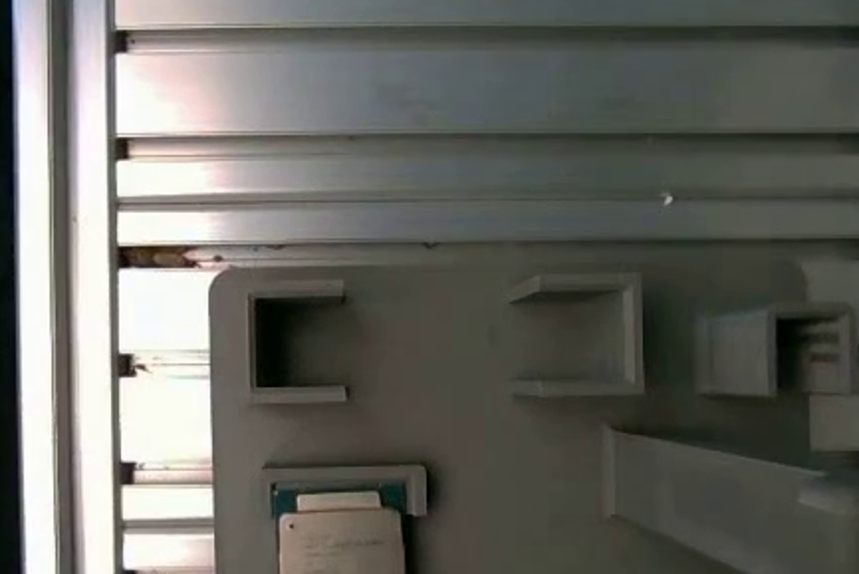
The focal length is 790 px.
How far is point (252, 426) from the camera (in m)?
0.284
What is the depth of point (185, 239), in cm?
29.1
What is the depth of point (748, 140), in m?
0.290
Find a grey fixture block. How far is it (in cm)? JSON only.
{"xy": [592, 310], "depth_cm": 27.9}
